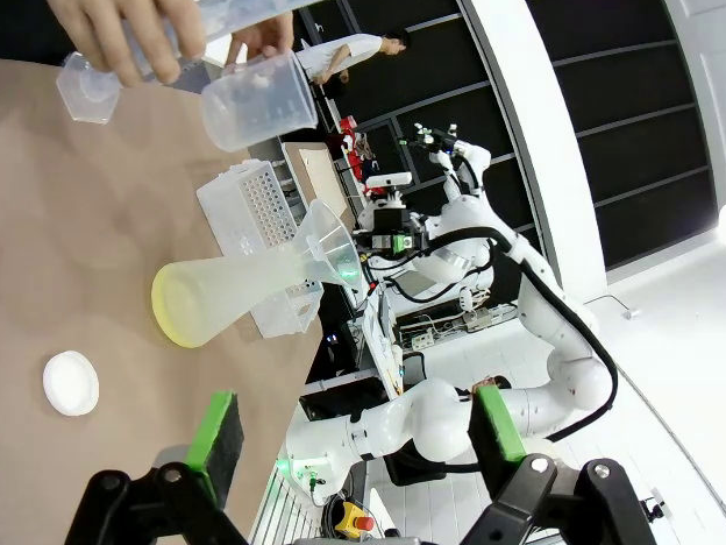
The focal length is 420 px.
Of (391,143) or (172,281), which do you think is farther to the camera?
(391,143)

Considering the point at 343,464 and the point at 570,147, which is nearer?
the point at 343,464

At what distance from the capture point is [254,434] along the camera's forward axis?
54.0 cm

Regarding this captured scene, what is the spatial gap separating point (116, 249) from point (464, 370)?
4233mm

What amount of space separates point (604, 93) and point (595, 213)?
136.9 cm

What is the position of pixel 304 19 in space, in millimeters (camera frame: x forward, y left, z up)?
(4135, 652, 2860)

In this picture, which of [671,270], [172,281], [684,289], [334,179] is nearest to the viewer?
[172,281]

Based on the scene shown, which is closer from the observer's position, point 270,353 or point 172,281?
point 172,281

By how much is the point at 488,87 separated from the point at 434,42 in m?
0.75

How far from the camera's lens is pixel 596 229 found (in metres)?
4.23

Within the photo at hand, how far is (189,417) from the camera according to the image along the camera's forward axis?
42.3 centimetres

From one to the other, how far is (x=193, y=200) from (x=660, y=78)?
17.474 feet

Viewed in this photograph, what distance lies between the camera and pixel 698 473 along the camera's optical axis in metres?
1.79

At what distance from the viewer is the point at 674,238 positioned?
4.26 metres

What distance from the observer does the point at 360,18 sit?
13.257 feet

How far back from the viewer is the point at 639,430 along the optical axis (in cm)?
240.0

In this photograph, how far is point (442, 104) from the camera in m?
4.21

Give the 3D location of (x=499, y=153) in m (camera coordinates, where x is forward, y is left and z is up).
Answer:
(4.312, -1.490, 1.304)

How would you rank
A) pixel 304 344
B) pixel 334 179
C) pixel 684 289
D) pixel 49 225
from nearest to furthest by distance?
pixel 49 225
pixel 304 344
pixel 334 179
pixel 684 289

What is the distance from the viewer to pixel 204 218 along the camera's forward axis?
2.026 ft

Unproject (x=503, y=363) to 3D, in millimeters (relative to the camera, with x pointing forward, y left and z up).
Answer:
(4127, -1453, -938)

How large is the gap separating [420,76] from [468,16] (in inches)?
34.77

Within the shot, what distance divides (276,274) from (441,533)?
2.78 metres
